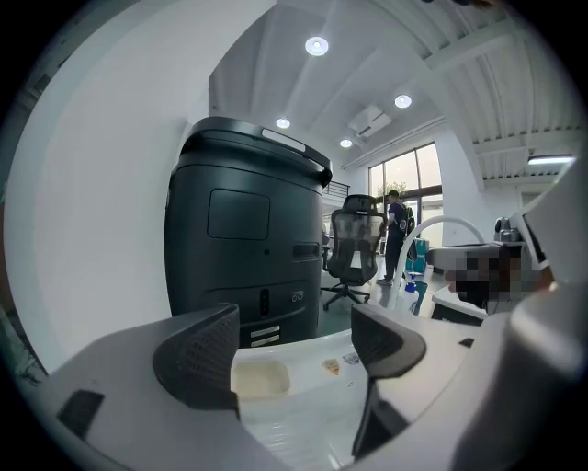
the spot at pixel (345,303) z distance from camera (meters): 1.452
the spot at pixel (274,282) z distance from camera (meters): 0.403
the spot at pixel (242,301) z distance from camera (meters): 0.353
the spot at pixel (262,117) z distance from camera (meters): 4.400
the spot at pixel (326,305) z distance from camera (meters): 1.348
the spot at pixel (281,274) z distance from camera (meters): 0.415
